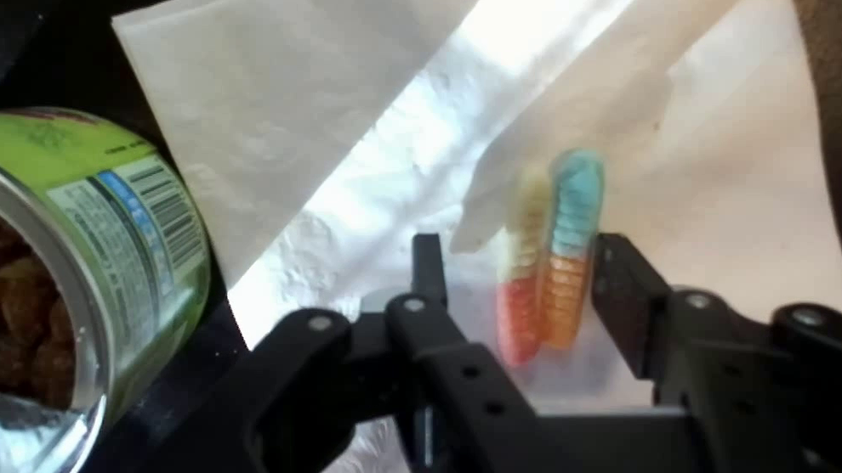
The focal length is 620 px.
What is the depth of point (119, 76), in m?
0.171
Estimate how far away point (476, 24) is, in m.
0.165
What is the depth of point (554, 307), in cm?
17.8
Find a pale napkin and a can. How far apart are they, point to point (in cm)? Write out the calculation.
Pale napkin: at (528, 23), depth ≈ 16.5 cm
Can: at (75, 180), depth ≈ 13.1 cm
Offset across the image ≈ 11.0 cm
Depth offset = 16.5 - 13.1 = 3.4 cm
Total distance = √(offset across the image² + depth offset²) = √(11.0² + 3.4²) = 11.5 cm
